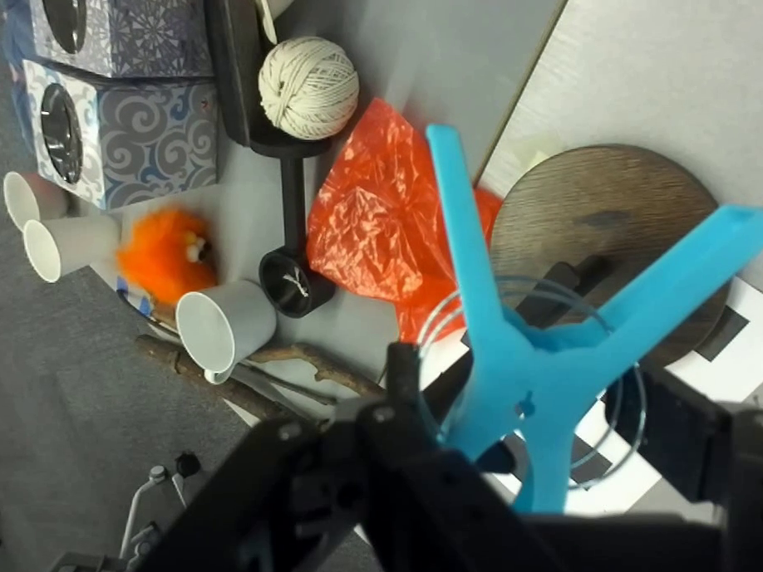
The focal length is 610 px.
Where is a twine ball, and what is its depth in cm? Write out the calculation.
Pixel: (308, 87)
Edge pixels: (308, 36), (308, 141)
Size in the image = 141 − 36 = 105 px
Real size ≈ 8.1 cm
Distance = focal length × real size / size in the image = 610 × 8.1 / 105 = 47.1 cm
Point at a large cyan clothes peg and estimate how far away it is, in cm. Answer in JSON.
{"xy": [541, 373], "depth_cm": 15.5}
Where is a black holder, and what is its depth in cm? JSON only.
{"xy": [292, 200], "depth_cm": 55.8}
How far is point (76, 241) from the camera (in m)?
0.782
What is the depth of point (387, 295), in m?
0.542
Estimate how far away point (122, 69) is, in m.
0.508
